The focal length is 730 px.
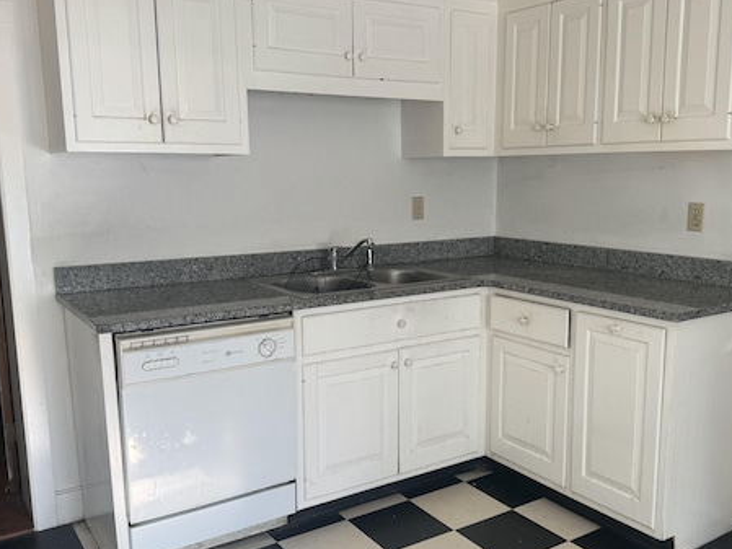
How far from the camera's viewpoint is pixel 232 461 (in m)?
2.46

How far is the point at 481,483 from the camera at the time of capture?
3.05 meters

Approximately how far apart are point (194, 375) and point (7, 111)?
1131 millimetres

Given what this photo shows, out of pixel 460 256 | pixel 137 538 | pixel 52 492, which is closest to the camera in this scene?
pixel 137 538

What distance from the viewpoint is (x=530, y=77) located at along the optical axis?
309cm

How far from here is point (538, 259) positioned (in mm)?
3473

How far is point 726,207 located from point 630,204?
0.44 meters

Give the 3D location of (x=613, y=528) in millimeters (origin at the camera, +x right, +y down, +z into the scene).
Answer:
(885, 909, 2573)

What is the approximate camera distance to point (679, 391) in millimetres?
2309

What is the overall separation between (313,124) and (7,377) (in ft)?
5.20

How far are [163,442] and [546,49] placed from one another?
82.9 inches

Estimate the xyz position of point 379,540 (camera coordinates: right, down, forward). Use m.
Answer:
(0.05, 0.95, 2.60)

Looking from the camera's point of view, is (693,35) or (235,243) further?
(235,243)

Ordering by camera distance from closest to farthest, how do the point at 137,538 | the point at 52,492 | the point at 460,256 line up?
the point at 137,538
the point at 52,492
the point at 460,256

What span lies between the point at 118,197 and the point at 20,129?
393mm

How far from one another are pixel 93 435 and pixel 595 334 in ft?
5.72

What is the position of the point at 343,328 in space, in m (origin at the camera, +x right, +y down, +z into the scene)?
(-0.08, 0.19, 2.65)

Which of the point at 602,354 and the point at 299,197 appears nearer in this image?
the point at 602,354

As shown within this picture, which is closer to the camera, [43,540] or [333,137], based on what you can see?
[43,540]

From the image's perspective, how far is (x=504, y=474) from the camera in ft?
10.2

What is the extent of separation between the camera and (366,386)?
2.73 meters

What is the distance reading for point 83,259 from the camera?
2.74 metres

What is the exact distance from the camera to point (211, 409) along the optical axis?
238cm
